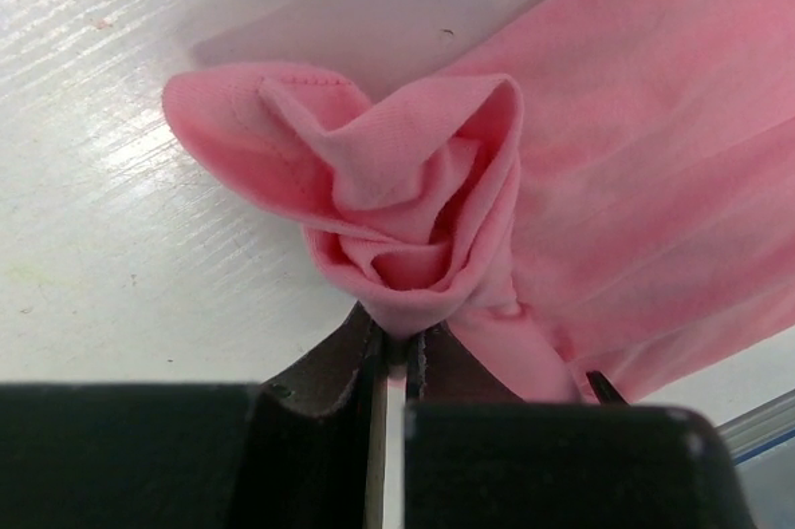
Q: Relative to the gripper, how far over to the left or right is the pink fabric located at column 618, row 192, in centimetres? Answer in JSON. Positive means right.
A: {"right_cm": 6.1}
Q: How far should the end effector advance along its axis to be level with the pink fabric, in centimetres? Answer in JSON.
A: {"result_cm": 2.6}
